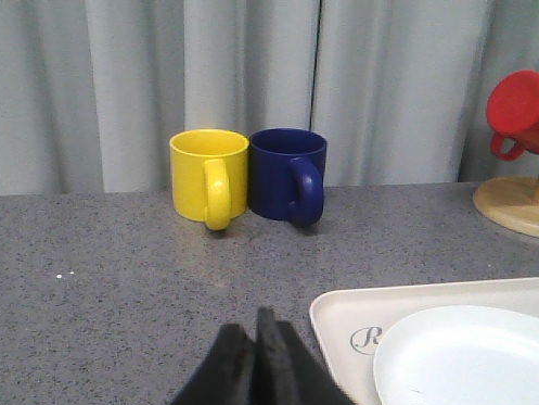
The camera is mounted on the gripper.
**Would you mind estimating how wide the yellow mug at (207,156) is? Give it in millimetres.**
roughly 84 mm

**The red mug at (536,111) or the white plate: which one is farther away from the camera?**
the red mug

